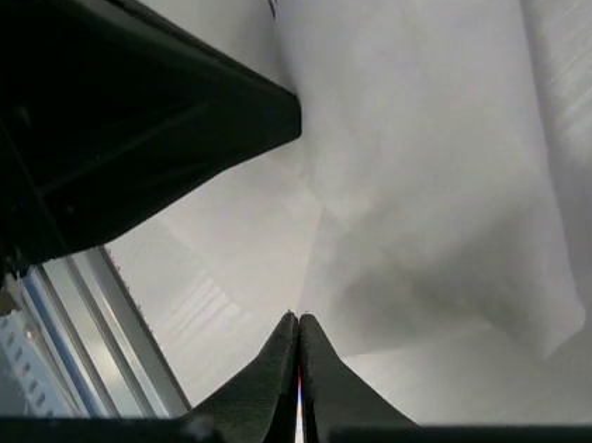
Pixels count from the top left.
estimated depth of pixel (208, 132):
15.7cm.
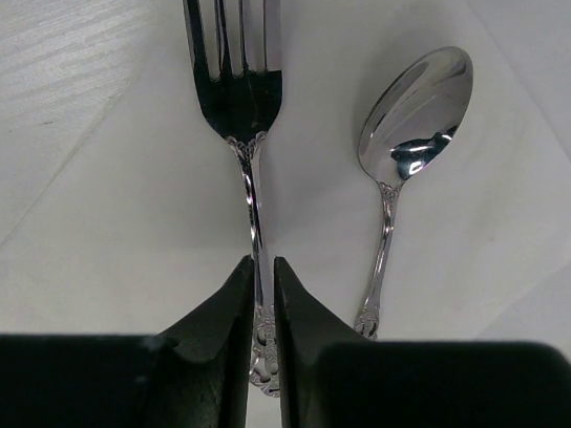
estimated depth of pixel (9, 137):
12.0cm.
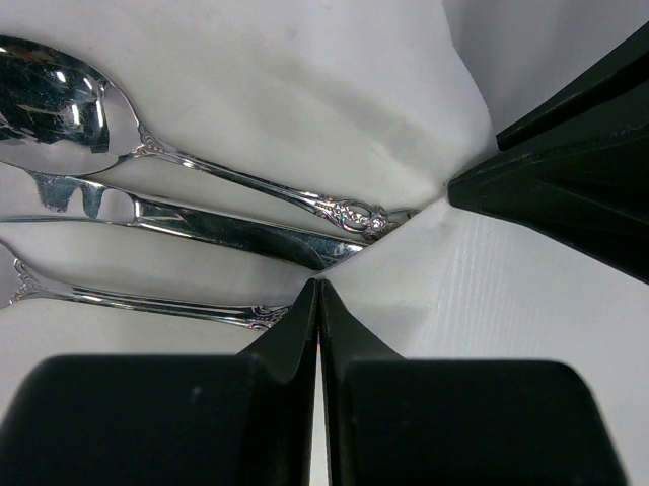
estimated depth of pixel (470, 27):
14.4cm.
